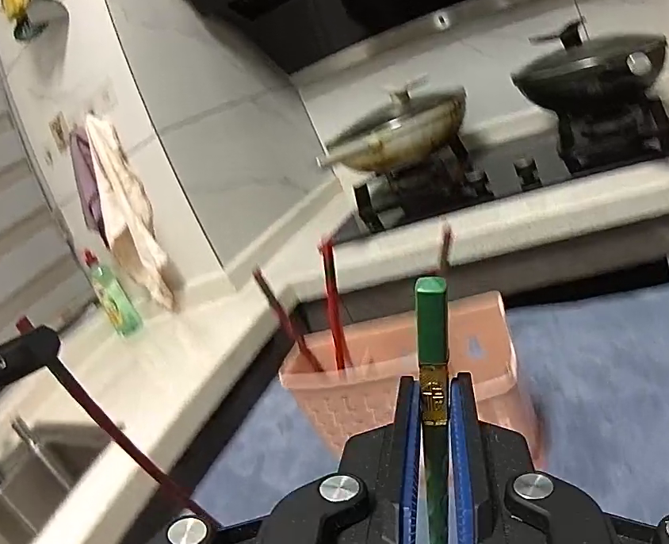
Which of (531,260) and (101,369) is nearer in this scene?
(531,260)

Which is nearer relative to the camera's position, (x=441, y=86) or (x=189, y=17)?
(x=189, y=17)

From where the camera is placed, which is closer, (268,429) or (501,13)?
(268,429)

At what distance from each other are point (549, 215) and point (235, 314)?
0.56 m

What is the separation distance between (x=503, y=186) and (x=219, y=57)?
728 mm

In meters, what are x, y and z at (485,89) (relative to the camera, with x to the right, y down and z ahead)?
(0.370, -0.470, 1.150)

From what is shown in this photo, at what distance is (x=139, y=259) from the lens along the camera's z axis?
3.277 ft

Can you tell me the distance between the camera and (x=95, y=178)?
95.3 centimetres

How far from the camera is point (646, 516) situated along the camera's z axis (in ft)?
0.88

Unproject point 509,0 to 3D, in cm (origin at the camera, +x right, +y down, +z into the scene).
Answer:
(37.8, -63.8, 96.6)

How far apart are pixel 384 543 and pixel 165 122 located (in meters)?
0.97

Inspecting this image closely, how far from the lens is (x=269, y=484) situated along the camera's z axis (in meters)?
0.51

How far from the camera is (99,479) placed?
561mm

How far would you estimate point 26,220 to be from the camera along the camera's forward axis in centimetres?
105.7

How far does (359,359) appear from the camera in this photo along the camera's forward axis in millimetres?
428

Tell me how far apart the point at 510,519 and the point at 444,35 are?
1.25 metres

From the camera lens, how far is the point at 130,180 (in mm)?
952
